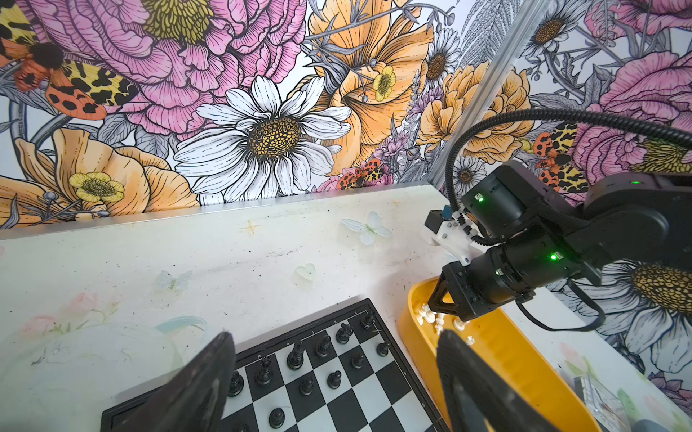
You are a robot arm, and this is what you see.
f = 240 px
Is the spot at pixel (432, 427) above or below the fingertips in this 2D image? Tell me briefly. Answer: In the 2D image, the spot at pixel (432, 427) is below the fingertips.
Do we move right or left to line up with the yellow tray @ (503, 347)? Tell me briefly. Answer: Measured against the claw, the yellow tray @ (503, 347) lies right.
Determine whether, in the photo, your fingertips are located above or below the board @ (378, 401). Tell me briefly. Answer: In the photo, the fingertips are above the board @ (378, 401).
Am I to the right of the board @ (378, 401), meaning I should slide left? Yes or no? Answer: no
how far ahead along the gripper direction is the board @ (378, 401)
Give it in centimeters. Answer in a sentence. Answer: The fingertips would draw even with the board @ (378, 401) after a forward move of 9.9 cm.
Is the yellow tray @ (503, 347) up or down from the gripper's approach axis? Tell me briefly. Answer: Go down.
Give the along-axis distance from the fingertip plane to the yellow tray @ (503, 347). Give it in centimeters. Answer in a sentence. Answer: The approach-axis offset between the TCP and the yellow tray @ (503, 347) is 18.2 cm.
